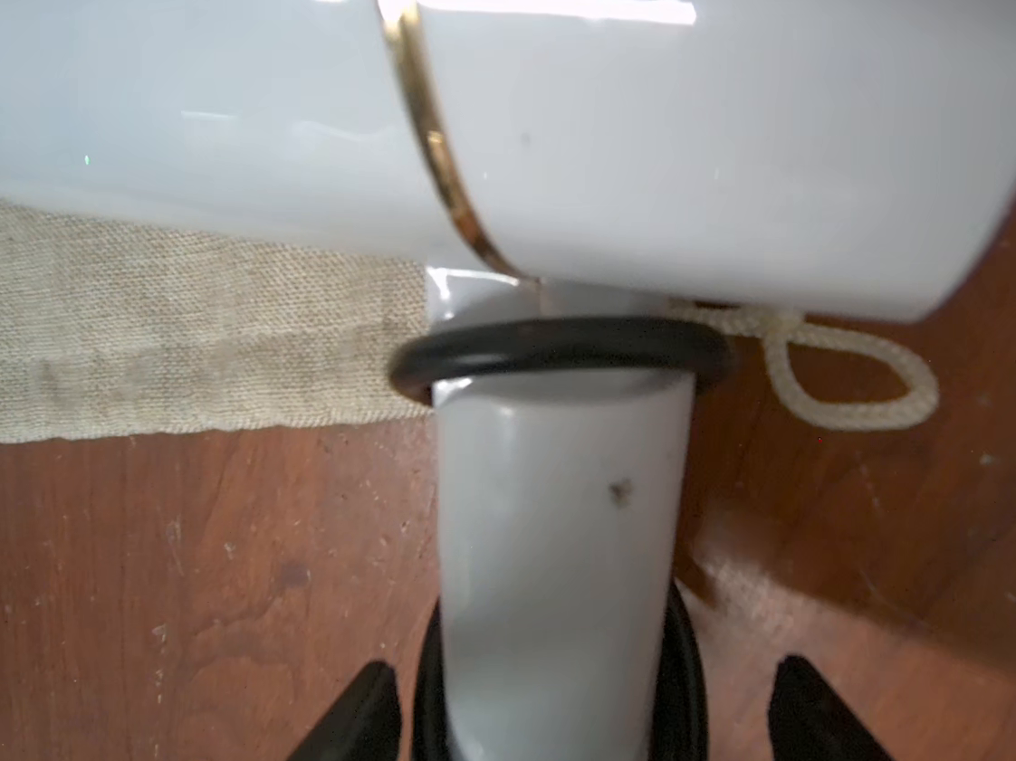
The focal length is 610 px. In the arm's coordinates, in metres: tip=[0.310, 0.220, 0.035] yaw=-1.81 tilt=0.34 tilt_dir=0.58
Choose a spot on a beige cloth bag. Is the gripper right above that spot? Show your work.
Beige cloth bag: at (36, 324)
Spot straight below the gripper: (630, 595)
Gap right in the image ≈ -0.141 m
Gap up in the image ≈ 0.043 m
Image right, in the arm's axes = (cos(yaw), sin(yaw)) = (cos(-1.81), sin(-1.81)) = (-0.237, -0.972)
Image up, in the arm's axes = (-sin(yaw), cos(yaw)) = (0.972, -0.237)
Move = gap right × image right + gap up × image up = -0.141 × (-0.237, -0.972) + 0.043 × (0.972, -0.237) = (0.075, 0.127) m
Goal = tip + move = (0.310, 0.220) + (0.075, 0.127) = (0.385, 0.347) m
Distance to move = √(0.075² + 0.127²) = 0.147 m
Lined up (within 0.02 m)? 0.147 ≥ 0.02, so no
